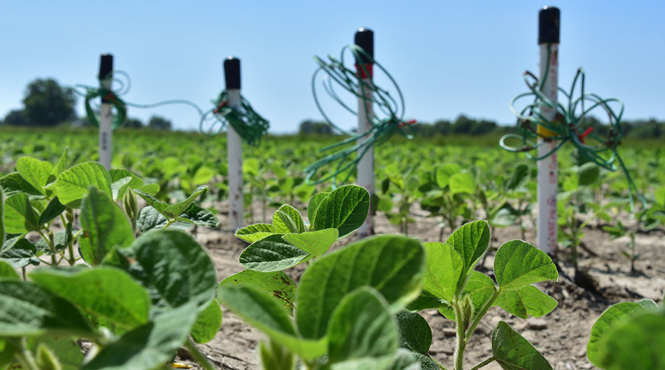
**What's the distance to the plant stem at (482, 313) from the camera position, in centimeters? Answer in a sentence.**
The plant stem at (482, 313) appears at a camera distance of 48.0 centimeters.

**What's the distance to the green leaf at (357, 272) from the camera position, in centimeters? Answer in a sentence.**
The green leaf at (357, 272) appears at a camera distance of 40.4 centimeters.

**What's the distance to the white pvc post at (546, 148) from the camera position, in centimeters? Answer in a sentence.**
The white pvc post at (546, 148) appears at a camera distance of 94.8 centimeters.

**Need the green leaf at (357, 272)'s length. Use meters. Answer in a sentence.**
The true length of the green leaf at (357, 272), not its pixel size, is 0.074 meters.

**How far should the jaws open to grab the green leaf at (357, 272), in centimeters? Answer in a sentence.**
The true width of the green leaf at (357, 272) is 4.3 centimeters.

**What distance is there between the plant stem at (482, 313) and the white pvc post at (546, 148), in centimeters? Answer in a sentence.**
The direct distance between the plant stem at (482, 313) and the white pvc post at (546, 148) works out to 51.6 centimeters.

